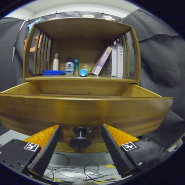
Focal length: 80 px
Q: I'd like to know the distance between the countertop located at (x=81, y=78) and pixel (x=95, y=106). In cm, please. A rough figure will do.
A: 22
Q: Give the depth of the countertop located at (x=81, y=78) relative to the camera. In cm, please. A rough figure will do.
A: 32
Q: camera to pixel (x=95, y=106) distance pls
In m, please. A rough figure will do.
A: 0.13
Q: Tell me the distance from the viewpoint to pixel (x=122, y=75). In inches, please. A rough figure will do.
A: 20
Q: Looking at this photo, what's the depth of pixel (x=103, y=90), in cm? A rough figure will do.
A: 46
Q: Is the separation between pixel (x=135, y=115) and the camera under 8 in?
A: yes
